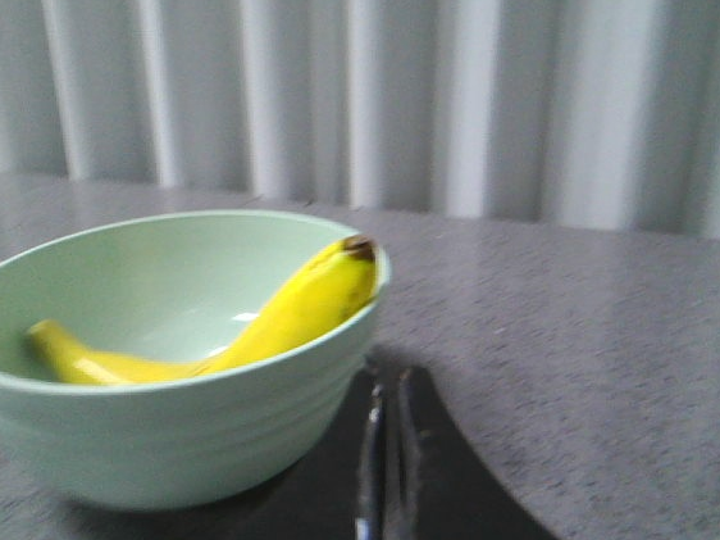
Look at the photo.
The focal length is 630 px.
| farther one between the point at (668,62) and the point at (185,477) | The point at (668,62). |
| the point at (527,119) range from camera | 65.6 cm. |
| depth to the point at (665,520) | 28.3 cm. |
| the point at (7,298) distance from lens | 32.0 cm. |
| depth reading for the point at (490,57) | 62.1 cm. |
| the point at (660,462) range from camera | 31.8 cm. |
